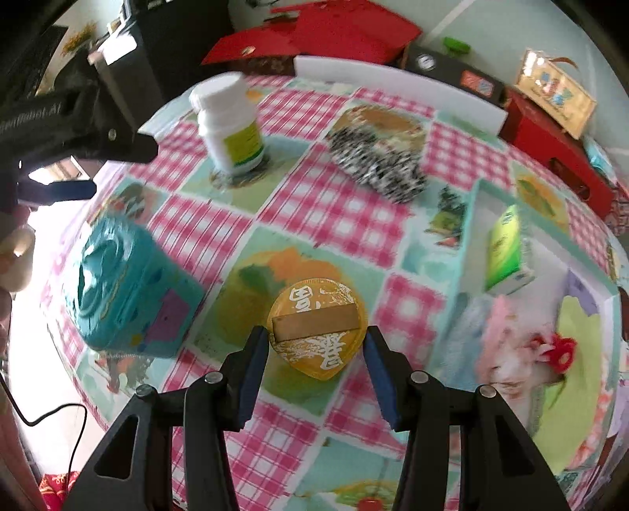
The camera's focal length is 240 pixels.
<question>the depth at pixel (155, 220) (cm)? Number only.</question>
<answer>21.5</answer>
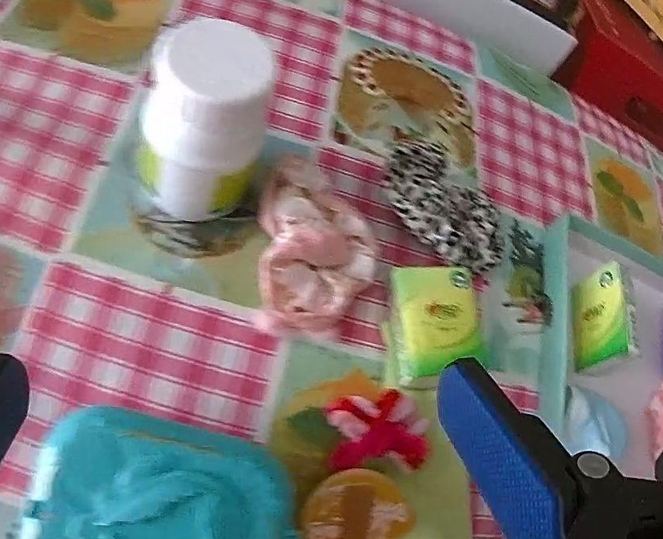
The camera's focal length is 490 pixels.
<question>the depth at pixel (319, 20) (cm)? Number only.</question>
<answer>34.1</answer>
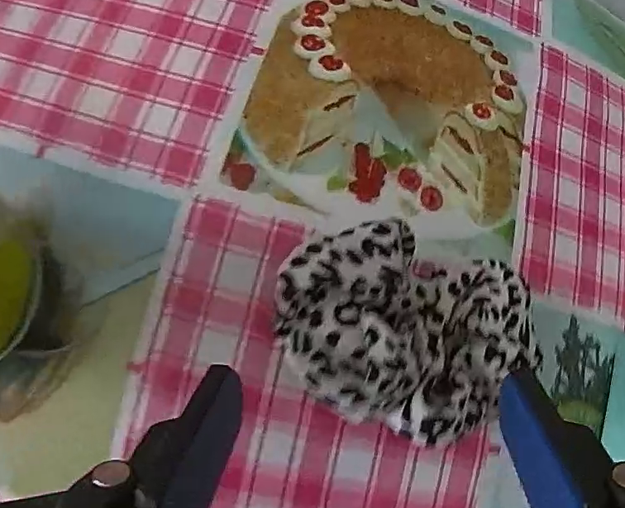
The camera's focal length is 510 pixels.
<question>the depth at pixel (147, 299) (cm)? Number only.</question>
<answer>15.7</answer>
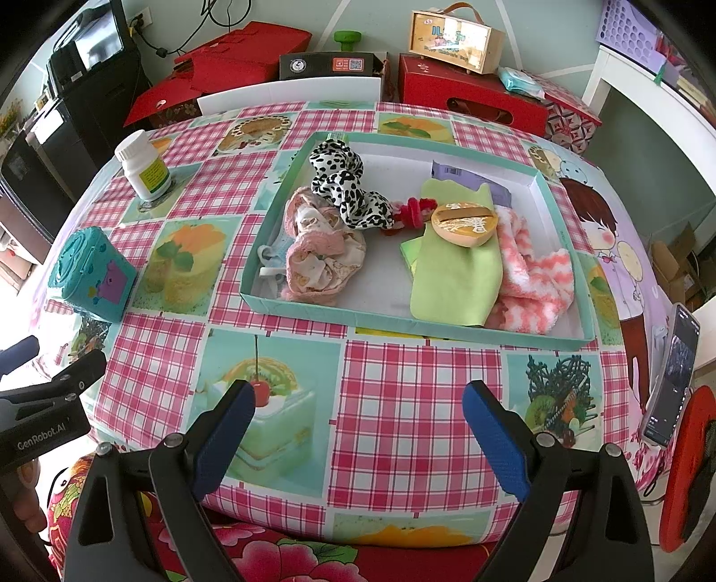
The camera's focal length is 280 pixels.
<question>the depth at pixel (229, 288) (cm)? Number only.</question>
<answer>22.1</answer>
